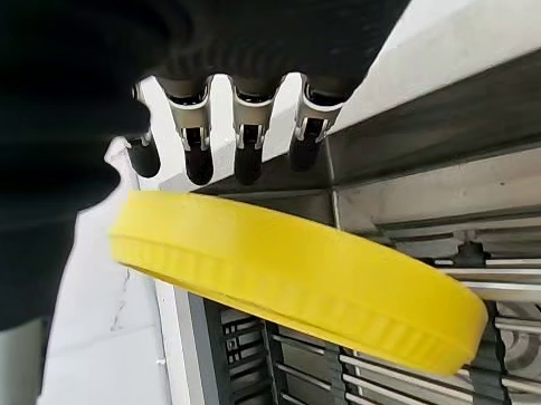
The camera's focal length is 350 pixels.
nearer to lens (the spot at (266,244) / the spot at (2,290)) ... spot at (2,290)
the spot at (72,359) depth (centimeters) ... 40.2
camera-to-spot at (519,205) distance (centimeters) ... 19.3
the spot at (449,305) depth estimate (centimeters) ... 14.8
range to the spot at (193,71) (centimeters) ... 8.6
